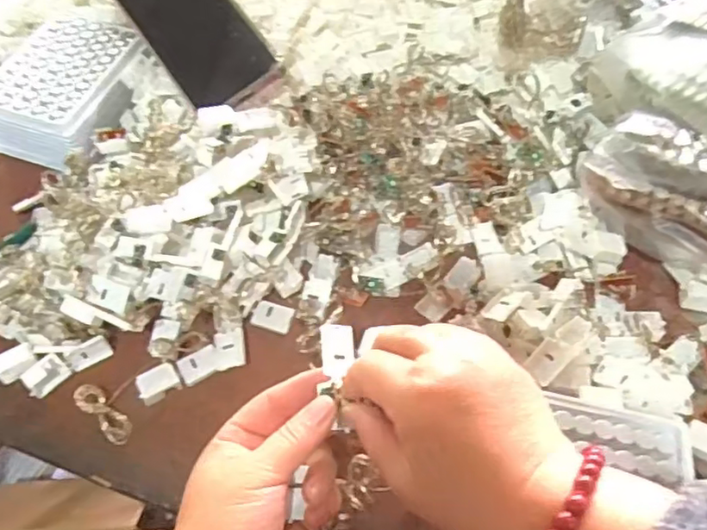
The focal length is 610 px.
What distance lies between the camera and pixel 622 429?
0.38m

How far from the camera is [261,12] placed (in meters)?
0.51

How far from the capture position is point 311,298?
42.8cm

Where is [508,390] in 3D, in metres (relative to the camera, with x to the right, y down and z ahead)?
(0.066, 0.054, 0.268)

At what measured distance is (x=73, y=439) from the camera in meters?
0.38

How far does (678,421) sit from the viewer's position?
384mm

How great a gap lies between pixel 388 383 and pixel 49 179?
344 millimetres

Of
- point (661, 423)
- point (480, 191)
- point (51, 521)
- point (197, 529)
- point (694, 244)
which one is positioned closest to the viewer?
point (197, 529)

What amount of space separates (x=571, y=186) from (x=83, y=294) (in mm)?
367

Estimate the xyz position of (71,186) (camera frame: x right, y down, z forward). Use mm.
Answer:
(-217, -60, 451)

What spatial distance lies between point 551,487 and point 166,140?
1.071 feet

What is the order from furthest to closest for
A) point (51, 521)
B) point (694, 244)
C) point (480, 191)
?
point (51, 521) → point (480, 191) → point (694, 244)

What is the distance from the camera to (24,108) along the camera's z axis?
454 mm

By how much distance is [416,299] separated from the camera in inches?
17.18

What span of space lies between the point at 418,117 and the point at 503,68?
11.3 cm

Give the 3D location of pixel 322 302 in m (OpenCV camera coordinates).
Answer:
(-0.022, 0.027, 0.428)

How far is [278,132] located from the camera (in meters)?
0.48

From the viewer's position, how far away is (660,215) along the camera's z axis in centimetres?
42.3

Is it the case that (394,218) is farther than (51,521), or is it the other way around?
(51,521)

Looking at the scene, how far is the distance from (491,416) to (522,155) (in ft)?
0.93

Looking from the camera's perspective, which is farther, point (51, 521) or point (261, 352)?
point (51, 521)

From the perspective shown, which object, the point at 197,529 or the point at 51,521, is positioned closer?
the point at 197,529

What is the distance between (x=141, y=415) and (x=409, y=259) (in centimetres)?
21.3
